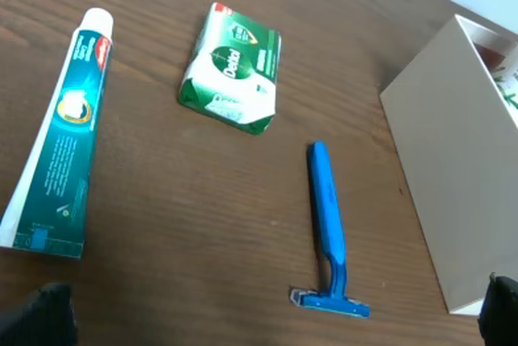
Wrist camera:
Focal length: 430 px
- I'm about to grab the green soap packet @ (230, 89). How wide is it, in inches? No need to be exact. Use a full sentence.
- In reality, the green soap packet @ (230, 89) is 2 inches wide.
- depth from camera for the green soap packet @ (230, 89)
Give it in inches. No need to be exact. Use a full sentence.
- The camera is separated from the green soap packet @ (230, 89) by 10 inches.
